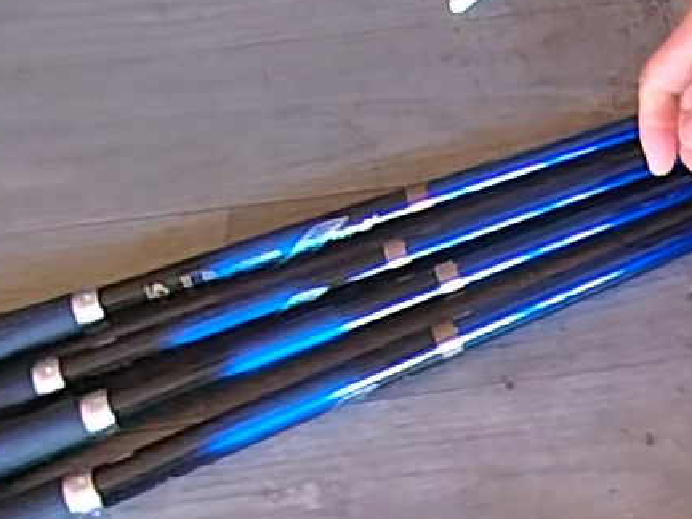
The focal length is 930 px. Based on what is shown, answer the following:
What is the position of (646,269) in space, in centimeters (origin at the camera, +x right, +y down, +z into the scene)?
(15.2, 0.6, 45.6)

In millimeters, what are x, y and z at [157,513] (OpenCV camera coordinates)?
(-76, 111, 464)

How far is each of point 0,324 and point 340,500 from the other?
0.190m

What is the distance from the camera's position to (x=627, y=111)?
51.9 centimetres

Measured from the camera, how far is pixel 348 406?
46.4 centimetres

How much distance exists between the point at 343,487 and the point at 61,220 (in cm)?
23.1

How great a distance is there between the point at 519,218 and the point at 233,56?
0.230 m

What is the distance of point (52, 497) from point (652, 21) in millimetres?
408

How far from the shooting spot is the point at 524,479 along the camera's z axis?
0.426m

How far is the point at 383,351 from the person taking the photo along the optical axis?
1.510 ft

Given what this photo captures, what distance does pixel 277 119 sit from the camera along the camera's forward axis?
22.78 inches

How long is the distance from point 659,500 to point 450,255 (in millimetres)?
158

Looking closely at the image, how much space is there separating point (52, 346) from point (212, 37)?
22.7cm

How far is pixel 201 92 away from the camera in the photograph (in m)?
0.607

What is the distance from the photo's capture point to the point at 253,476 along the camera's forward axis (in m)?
0.462

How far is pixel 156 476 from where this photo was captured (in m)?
0.460

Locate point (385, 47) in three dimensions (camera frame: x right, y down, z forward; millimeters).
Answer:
(27, -134, 595)

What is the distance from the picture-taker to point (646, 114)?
16.07 inches
